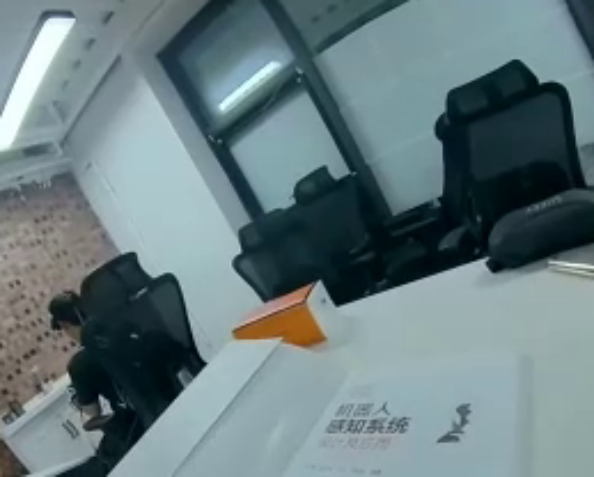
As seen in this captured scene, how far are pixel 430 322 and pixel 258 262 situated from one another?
1.555 meters

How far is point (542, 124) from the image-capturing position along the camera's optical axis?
1174mm

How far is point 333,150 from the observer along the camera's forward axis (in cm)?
245.1

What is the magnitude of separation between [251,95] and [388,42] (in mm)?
1015

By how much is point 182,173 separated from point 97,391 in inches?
68.01

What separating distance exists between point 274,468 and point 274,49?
268.0 centimetres

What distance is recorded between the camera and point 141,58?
2562 mm

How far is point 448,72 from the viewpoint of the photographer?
80.63 inches

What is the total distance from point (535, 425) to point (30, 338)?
3046mm

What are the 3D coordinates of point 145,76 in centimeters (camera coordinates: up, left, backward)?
(126.4, 111.4, -252.1)

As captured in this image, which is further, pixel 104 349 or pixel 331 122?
pixel 331 122

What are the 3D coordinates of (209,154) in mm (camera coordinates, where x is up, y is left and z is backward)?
(663, 666, -2715)

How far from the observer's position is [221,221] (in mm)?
2581

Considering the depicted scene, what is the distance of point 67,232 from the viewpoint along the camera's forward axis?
9.293 ft

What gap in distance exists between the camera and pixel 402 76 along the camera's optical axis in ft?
7.113

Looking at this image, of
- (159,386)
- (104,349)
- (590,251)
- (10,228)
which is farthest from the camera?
(10,228)

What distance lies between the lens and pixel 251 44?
249.7 cm

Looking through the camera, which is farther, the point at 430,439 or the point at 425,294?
the point at 425,294

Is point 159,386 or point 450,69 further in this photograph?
point 450,69

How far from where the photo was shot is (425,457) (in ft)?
0.641

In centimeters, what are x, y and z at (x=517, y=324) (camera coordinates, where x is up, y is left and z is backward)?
(-7.4, -21.6, -29.7)

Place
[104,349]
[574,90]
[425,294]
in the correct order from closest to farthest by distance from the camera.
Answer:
1. [425,294]
2. [104,349]
3. [574,90]

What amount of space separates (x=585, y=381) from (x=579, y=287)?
152mm
